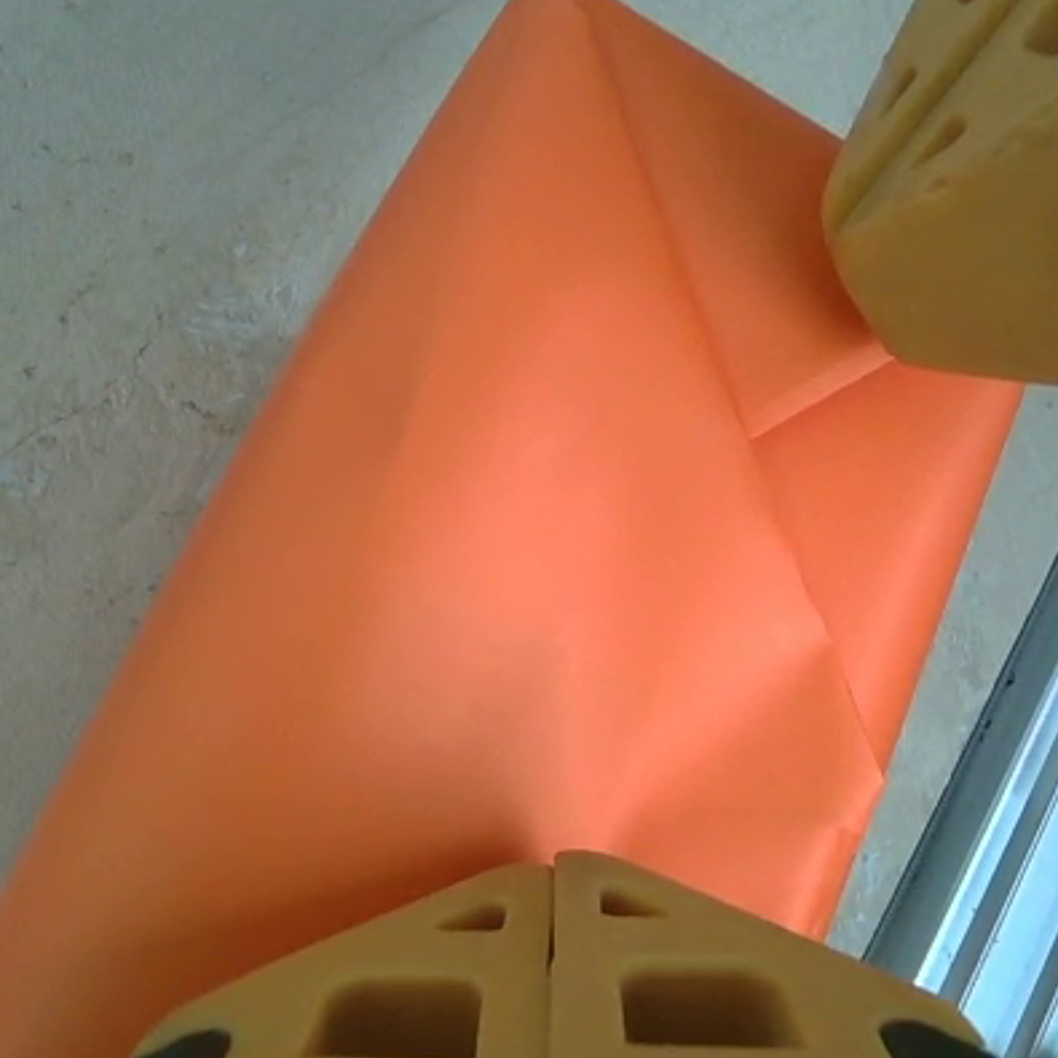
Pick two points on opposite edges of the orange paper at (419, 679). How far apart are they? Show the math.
Physical span ≈ 6.9 cm
Endpoints: (184, 552), (835, 904)
Apparent span = sqrt((835 - 184)^2 + (904 - 552)^2) = 740 px
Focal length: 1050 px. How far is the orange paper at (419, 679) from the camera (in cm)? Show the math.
Depth = focal length * physical span / apparent span = 1050 * 6.9 / 740 = 9.8 cm
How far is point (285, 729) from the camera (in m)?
0.08
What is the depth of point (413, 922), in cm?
7.8
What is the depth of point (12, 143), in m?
0.22
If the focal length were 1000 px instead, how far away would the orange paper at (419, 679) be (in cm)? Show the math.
Depth = focal length * physical span / apparent span = 1000 * 6.9 / 740 = 9.3 cm
